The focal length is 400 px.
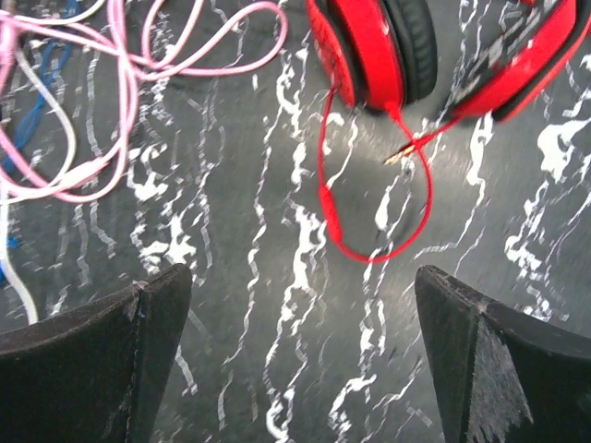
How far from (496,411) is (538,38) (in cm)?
18.6

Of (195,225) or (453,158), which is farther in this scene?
(195,225)

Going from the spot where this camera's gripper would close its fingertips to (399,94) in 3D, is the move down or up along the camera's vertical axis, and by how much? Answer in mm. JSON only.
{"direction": "up", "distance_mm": 90}

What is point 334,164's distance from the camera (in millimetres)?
295

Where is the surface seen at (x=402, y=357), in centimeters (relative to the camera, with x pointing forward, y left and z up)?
(31.0, -8.5, -10.8)

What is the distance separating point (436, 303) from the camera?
0.398 ft

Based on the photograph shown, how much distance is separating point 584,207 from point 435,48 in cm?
17.3

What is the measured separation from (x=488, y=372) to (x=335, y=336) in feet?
0.782

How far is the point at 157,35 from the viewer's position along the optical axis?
0.299m

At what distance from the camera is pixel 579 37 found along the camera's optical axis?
0.205 meters

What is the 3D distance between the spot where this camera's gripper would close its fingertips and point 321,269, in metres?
0.161

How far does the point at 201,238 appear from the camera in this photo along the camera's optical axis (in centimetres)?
31.8

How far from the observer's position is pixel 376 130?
0.943ft

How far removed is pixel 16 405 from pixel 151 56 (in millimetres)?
285

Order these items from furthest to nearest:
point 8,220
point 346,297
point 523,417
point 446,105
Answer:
1. point 8,220
2. point 346,297
3. point 446,105
4. point 523,417

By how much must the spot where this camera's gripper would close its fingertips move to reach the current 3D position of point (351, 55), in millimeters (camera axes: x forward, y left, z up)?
(65, -28, 108)

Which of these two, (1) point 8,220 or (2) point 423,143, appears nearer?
(2) point 423,143

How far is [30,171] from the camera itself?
324mm

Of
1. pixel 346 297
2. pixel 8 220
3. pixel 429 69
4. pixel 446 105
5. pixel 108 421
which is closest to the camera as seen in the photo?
pixel 108 421

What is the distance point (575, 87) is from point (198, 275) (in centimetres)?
31.0

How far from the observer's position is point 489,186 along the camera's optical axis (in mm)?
282

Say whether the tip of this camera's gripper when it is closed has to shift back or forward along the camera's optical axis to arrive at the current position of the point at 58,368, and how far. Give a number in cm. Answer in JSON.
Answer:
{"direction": "back", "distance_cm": 7.3}

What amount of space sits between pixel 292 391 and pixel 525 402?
0.929 ft

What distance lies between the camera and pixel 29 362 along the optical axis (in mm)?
69

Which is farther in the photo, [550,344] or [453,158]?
[453,158]

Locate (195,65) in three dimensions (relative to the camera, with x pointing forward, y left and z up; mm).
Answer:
(298, 73, 114)

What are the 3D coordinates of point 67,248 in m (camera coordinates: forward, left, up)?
(0.334, 0.183, -0.022)
